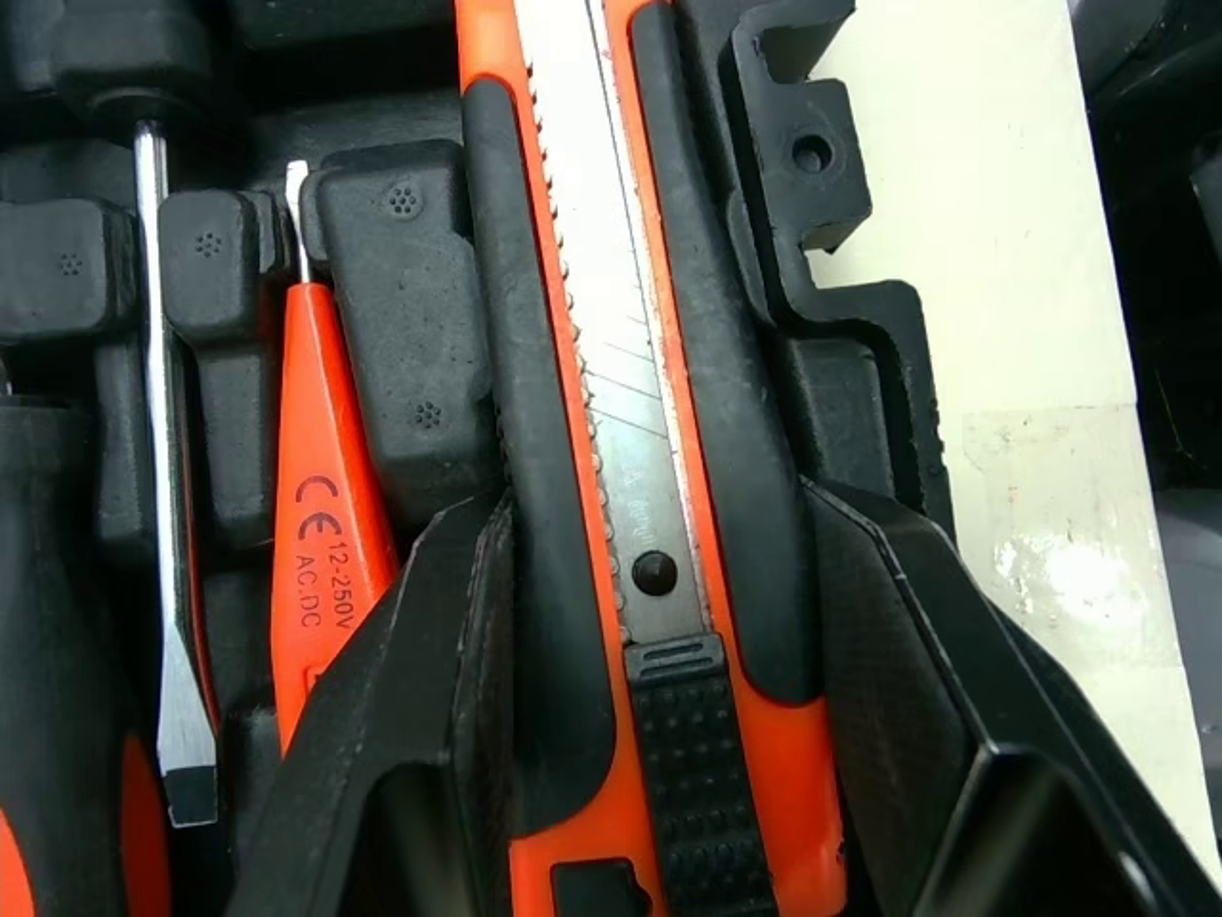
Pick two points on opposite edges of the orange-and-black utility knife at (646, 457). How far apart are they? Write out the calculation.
Physical span ~ 3.5 cm
Edge pixels: (508, 466), (788, 449)
Span in the image = sqrt((788 - 508)**2 + (466 - 449)**2) = 281 px
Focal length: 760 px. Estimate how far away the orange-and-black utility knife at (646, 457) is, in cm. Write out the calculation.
Depth = focal length * physical span / span in the image = 760 * 3.5 / 281 = 9.5 cm
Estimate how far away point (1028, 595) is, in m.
0.130
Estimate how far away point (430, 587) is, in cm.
7.1
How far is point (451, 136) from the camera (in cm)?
12.1
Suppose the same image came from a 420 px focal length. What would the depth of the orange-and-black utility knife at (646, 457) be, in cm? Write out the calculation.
Depth = focal length * physical span / span in the image = 420 * 3.5 / 281 = 5.2 cm
